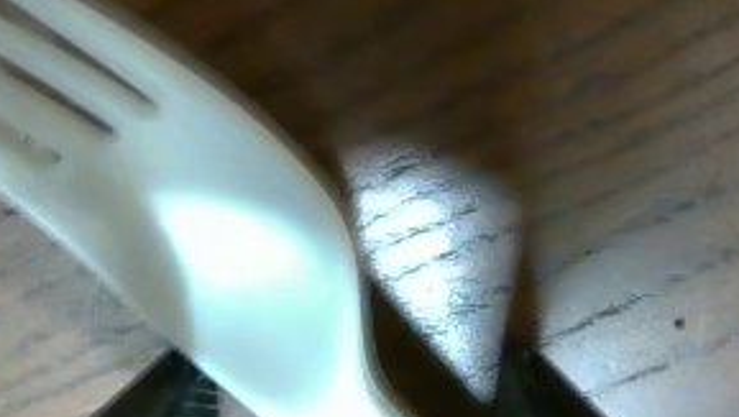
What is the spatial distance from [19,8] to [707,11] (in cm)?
6.1

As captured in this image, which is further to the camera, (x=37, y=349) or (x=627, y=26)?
(x=37, y=349)

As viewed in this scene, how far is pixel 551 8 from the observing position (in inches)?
2.83

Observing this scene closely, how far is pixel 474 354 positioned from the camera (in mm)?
96

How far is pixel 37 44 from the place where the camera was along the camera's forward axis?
7.3cm

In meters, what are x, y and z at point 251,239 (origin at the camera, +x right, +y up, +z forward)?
(-0.012, -0.003, 0.083)

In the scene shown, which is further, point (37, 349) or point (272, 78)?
point (37, 349)

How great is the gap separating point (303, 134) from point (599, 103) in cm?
2.8

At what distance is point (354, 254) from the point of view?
0.09 m

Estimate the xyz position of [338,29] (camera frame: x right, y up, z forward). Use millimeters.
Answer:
(-3, 16, 73)

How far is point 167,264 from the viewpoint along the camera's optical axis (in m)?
0.09

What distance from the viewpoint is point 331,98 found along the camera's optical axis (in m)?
0.08

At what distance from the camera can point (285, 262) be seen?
8.5 cm

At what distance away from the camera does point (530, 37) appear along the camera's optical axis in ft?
0.24

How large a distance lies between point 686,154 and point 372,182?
3.0cm

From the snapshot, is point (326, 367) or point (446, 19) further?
point (326, 367)

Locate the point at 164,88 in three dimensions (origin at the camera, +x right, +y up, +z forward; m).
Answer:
(-0.019, 0.011, 0.074)

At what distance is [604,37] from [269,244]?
0.04 m

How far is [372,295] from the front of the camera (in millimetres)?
91

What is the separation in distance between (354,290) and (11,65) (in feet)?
0.13

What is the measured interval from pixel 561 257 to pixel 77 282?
0.05 m
